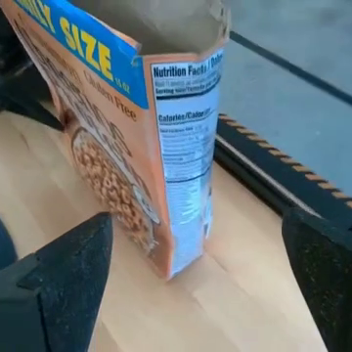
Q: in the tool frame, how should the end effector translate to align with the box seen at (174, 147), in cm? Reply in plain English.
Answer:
The alignment correction needed for the box seen at (174, 147) in the gripper's own frame is 0.5 centimetres left and 1.2 centimetres up.
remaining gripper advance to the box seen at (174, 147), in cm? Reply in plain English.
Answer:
To be level with the box seen at (174, 147), the gripper must still advance 6.0 centimetres.
